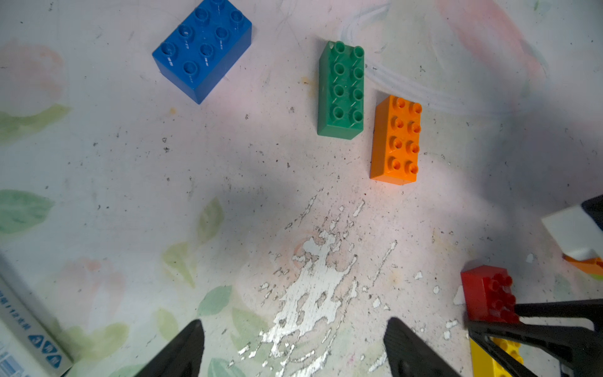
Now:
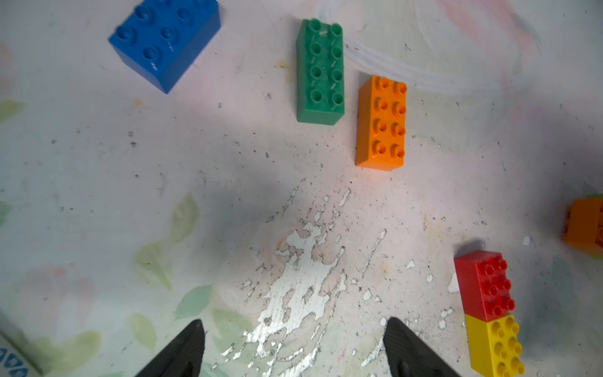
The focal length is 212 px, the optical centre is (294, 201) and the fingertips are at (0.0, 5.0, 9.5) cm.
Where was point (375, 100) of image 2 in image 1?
[392, 118]
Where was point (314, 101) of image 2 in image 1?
[336, 118]
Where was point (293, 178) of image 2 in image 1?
[312, 187]
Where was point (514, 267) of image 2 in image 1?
[518, 283]
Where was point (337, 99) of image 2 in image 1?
[357, 116]
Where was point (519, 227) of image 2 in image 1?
[523, 245]
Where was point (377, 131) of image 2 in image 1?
[393, 148]
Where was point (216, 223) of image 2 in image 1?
[238, 227]
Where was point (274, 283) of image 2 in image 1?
[289, 287]
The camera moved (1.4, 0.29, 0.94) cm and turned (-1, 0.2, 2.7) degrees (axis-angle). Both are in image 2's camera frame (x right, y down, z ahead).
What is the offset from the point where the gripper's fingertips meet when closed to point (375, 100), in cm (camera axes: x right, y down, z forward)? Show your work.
In image 1: (392, 118)
Lens distortion: small
Corrected for the turn = (392, 118) rotated by (1, -0.2, -2.7) degrees = (388, 109)
Parallax in x = 388 - 375 = 13 px
Pixels from centre = 388 - 294 = 94 px
Depth = (focal length * move right - pixels from centre * move ahead) / parallax = (212 * 1.4 - 94 * 0.94) / 13 = (296.8 - 88.36) / 13 = 208.44 / 13 = 16.0 cm
Right of the camera: about 6.2 cm
Down from the camera: about -7.2 cm
From the fingertips = (right, down, depth) - fingertips = (6.2, -7.2, 16.0) - (0.0, 5.0, 9.5) = (6.2, -12.2, 6.5) cm
Is that point where the fingertips would close? no
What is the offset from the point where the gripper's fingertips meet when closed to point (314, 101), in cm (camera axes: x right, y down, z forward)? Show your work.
In image 1: (336, 118)
Lens distortion: small
Corrected for the turn = (336, 118) rotated by (1, -0.2, -2.7) degrees = (331, 112)
Parallax in x = 331 - 314 = 17 px
Pixels from centre = 331 - 294 = 37 px
Depth = (focal length * move right - pixels from centre * move ahead) / parallax = (212 * 1.4 - 37 * 0.94) / 17 = (296.8 - 34.78) / 17 = 262.02 / 17 = 15.4 cm
Right of the camera: about 1.4 cm
Down from the camera: about -6.8 cm
From the fingertips = (right, down, depth) - fingertips = (1.4, -6.8, 15.4) - (0.0, 5.0, 9.5) = (1.4, -11.8, 5.9) cm
Is that point where the fingertips would close? no
